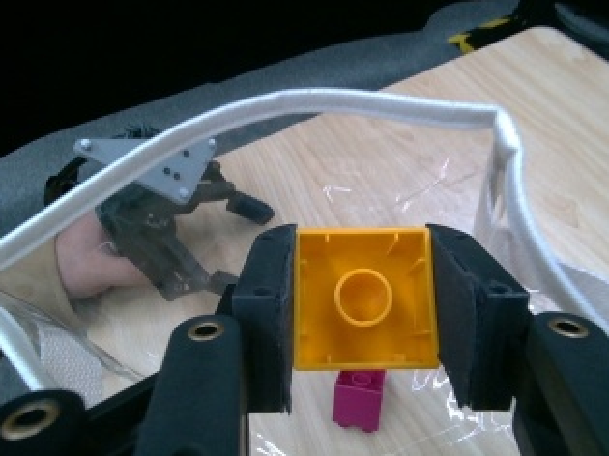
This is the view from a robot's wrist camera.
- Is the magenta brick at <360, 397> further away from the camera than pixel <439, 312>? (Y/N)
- Y.
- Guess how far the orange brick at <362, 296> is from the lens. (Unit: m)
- 0.097 m.
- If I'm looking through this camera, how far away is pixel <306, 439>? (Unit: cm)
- 28.8 cm.
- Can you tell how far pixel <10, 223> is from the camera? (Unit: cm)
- 137.0 cm.
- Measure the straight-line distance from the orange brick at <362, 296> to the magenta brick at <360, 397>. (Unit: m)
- 0.206 m.
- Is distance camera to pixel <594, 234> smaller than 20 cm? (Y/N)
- N.
